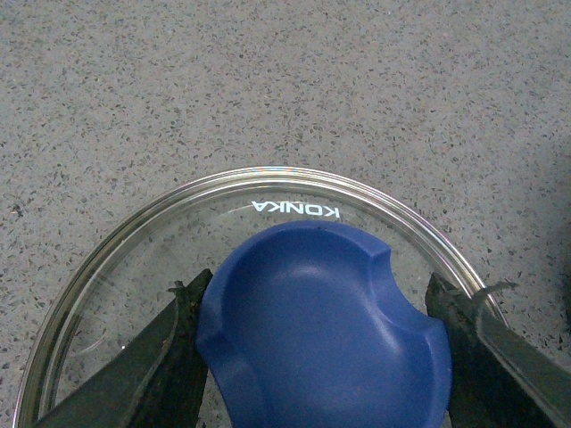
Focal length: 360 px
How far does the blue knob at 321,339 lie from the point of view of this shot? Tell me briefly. Around 0.090 m.
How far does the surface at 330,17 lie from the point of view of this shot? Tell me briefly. Around 0.233 m.
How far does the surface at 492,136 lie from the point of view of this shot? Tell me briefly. Around 0.192 m.
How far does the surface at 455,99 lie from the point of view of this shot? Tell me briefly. Around 0.204 m.
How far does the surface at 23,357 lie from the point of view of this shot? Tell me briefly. Around 0.128 m.
